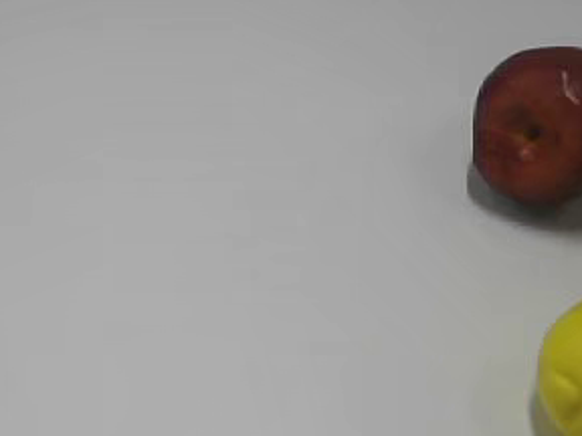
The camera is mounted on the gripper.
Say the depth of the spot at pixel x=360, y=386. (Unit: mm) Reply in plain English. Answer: Relative to the camera, the spot at pixel x=360, y=386 sits at a depth of 387 mm.
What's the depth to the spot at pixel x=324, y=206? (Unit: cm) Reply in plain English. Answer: The spot at pixel x=324, y=206 has a depth from the camera of 45.5 cm.
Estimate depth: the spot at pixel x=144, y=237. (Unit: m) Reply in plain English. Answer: From the viewpoint of this photo, the spot at pixel x=144, y=237 is 0.437 m away.
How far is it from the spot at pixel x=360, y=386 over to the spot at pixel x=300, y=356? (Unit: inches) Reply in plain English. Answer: The 3D distance between the spot at pixel x=360, y=386 and the spot at pixel x=300, y=356 comes to 1.1 in.
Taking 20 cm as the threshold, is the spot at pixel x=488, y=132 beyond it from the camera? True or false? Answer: True.
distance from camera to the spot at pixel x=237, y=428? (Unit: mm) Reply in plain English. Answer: Relative to the camera, the spot at pixel x=237, y=428 sits at a depth of 371 mm.
